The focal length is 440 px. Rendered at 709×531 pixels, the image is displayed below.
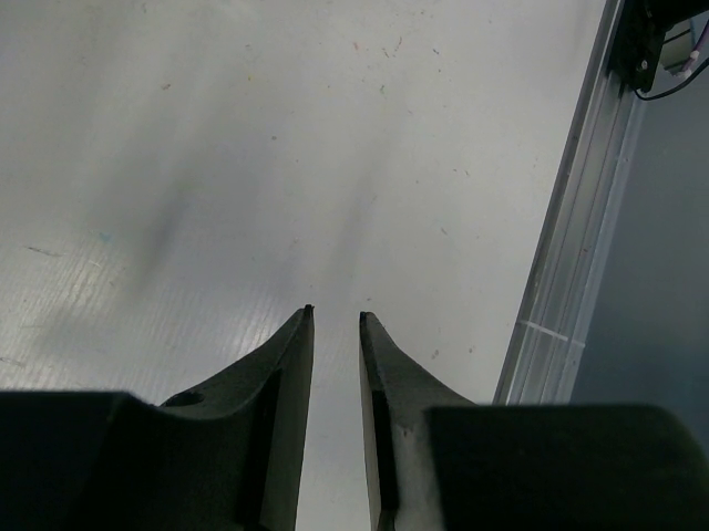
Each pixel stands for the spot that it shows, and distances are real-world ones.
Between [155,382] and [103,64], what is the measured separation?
0.658 ft

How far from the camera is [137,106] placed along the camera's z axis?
0.888 ft

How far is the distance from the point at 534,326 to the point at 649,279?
0.207 m

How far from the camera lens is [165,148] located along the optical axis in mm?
279

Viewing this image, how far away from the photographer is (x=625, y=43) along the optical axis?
0.477 metres

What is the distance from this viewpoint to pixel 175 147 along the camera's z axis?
0.923 ft

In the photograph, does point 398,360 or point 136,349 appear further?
point 136,349

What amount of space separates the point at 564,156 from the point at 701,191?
277mm

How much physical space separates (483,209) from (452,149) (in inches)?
2.49

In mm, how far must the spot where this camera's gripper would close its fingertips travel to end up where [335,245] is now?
190

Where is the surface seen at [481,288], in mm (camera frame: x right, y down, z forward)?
(120, 18, 405)

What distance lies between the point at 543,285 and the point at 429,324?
0.146 m

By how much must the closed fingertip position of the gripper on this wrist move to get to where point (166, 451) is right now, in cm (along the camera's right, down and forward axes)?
(-1.4, 0.2, -10.2)

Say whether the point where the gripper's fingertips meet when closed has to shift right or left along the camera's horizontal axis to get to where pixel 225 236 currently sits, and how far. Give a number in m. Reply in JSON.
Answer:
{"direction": "left", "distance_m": 0.082}

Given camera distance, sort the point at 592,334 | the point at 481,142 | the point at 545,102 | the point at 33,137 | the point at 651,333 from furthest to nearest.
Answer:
the point at 651,333 > the point at 592,334 > the point at 545,102 > the point at 481,142 > the point at 33,137

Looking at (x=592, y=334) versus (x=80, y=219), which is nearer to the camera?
(x=80, y=219)

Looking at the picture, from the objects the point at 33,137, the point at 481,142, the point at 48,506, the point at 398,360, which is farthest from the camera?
the point at 481,142

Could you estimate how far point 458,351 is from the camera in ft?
1.291

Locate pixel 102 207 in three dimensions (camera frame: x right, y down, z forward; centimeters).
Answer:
(-15.3, -3.7, 26.3)

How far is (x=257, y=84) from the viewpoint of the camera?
0.999 feet

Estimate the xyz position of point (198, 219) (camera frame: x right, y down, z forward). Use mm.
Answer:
(-103, -33, 289)

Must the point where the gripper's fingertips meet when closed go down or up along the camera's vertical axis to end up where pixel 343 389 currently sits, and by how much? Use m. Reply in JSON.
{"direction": "down", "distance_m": 0.078}

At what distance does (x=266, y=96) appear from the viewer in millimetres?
308

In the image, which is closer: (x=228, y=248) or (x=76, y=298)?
(x=76, y=298)

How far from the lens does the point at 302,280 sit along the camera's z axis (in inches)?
12.77

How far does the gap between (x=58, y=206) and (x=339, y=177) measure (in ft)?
0.611

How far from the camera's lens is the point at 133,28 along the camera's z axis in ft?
0.880
